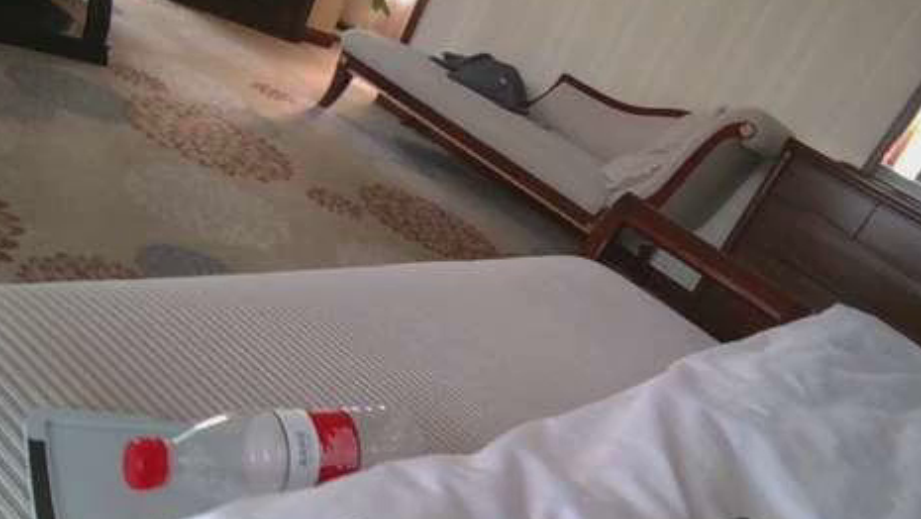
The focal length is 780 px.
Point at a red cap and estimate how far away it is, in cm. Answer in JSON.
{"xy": [145, 464], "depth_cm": 45.9}
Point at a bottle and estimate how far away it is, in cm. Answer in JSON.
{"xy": [272, 452], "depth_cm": 50.1}
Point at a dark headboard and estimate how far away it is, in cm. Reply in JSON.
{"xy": [832, 234], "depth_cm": 279.5}
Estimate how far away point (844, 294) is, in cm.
280.0
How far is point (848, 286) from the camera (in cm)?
278.7
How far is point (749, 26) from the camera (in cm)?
324.9
